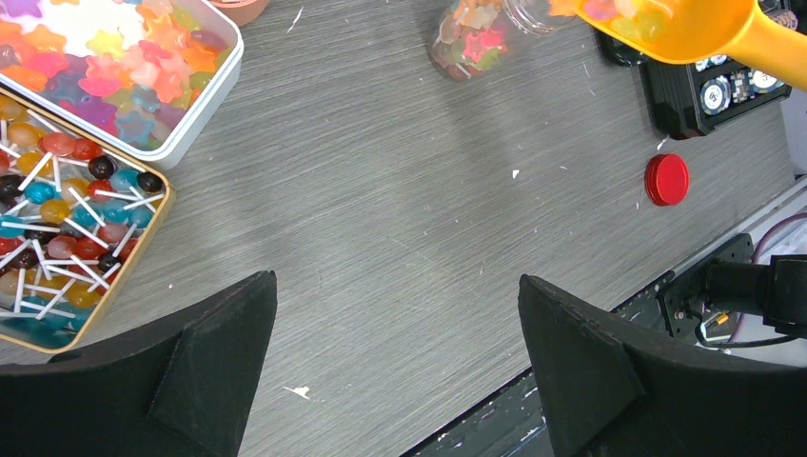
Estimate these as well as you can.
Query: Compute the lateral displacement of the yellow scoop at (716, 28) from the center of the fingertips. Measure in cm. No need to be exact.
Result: It's 19 cm right.
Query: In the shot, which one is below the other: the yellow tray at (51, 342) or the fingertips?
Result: The yellow tray at (51, 342) appears below the fingertips in the shot.
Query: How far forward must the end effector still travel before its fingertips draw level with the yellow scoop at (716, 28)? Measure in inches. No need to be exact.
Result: Approx. 7 in.
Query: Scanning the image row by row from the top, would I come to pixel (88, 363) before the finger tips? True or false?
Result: False.
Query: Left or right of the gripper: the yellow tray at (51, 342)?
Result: Left, no doubt.
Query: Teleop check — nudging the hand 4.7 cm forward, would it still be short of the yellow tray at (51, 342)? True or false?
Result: false
